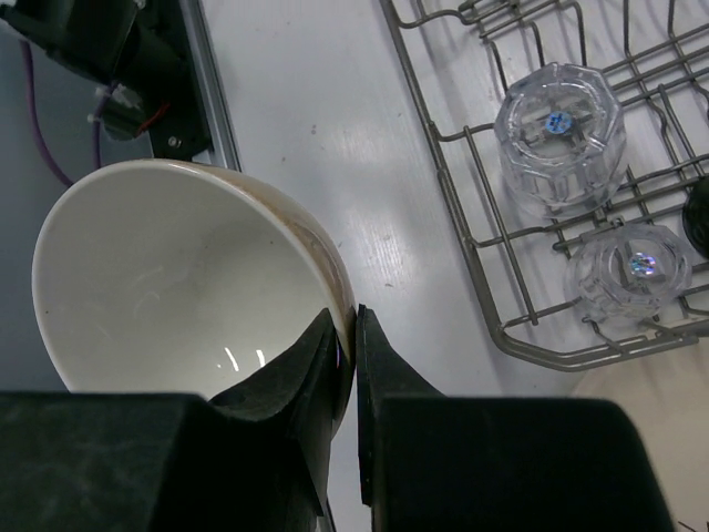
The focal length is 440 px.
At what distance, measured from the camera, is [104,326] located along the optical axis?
167 millimetres

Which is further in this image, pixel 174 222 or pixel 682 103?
pixel 682 103

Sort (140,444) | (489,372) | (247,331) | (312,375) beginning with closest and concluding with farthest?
(140,444) → (312,375) → (247,331) → (489,372)

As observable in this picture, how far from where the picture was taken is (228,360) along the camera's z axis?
188mm

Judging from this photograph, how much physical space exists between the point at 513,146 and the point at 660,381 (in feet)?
0.626

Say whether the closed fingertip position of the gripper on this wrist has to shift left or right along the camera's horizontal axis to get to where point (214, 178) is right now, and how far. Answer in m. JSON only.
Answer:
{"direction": "left", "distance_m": 0.035}

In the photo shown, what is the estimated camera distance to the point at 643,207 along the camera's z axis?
306 mm

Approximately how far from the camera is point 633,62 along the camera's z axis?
316 millimetres

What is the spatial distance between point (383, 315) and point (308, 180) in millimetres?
146

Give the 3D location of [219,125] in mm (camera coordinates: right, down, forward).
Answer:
(-148, -143, 449)

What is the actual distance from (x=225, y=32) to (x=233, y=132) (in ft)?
0.376

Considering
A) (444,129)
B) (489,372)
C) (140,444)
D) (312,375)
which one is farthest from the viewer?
(444,129)

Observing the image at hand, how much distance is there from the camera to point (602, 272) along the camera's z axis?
0.245 m

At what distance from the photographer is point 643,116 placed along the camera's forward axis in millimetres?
314

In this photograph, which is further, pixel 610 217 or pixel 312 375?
pixel 610 217

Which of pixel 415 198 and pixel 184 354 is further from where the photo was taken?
pixel 415 198

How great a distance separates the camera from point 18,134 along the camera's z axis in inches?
22.57

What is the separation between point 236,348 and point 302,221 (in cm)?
8.4

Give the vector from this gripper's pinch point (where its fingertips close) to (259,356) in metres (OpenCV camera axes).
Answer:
(-0.039, 0.021, 0.038)

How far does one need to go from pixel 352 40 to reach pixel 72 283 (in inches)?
13.55

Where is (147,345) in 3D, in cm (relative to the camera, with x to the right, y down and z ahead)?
(-8.8, 3.3, 17.7)

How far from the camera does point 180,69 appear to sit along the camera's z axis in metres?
0.454

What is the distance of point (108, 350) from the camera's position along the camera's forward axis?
0.550 feet

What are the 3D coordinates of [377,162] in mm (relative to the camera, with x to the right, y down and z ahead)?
(12, -90, 387)

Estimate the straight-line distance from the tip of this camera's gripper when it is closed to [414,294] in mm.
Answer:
220

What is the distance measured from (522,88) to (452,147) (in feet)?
0.371

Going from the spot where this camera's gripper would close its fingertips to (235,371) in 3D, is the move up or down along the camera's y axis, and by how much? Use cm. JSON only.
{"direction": "down", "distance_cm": 2.8}
